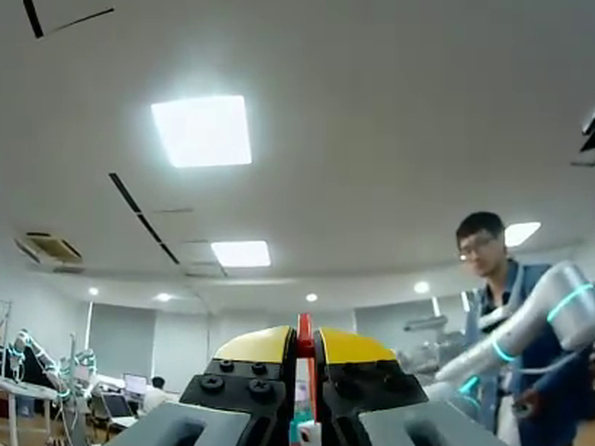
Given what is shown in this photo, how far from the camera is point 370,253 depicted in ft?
11.88

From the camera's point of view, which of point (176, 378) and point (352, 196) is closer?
point (352, 196)

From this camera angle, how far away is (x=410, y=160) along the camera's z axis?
2.20 m

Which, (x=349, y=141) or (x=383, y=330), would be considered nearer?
(x=349, y=141)

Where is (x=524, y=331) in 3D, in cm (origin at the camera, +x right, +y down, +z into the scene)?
(50.2, 26.0, 52.3)

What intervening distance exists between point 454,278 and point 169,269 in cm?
424.6

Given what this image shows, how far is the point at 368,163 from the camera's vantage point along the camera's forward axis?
221.4 cm

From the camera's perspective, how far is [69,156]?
6.193 feet

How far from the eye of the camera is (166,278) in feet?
12.89

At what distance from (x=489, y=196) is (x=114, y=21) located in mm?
3423

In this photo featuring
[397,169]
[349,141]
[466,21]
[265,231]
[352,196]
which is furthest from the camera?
[265,231]

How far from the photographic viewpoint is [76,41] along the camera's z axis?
114.0 centimetres

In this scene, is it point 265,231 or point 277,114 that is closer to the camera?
point 277,114

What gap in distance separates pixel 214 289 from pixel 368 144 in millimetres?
3066

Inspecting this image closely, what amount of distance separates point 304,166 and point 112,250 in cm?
263.7

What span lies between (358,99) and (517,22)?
43.23 inches

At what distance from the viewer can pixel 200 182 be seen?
2297mm

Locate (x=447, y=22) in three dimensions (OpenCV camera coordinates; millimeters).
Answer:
(768, -1018, 1194)

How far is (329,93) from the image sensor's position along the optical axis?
165.3 cm

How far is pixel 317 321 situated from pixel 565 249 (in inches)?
204.10

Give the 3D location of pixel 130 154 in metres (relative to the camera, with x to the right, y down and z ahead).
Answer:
(-1.224, -0.472, 1.970)

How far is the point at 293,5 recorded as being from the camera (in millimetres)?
1166

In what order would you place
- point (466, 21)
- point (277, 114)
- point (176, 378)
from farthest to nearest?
point (176, 378) → point (277, 114) → point (466, 21)
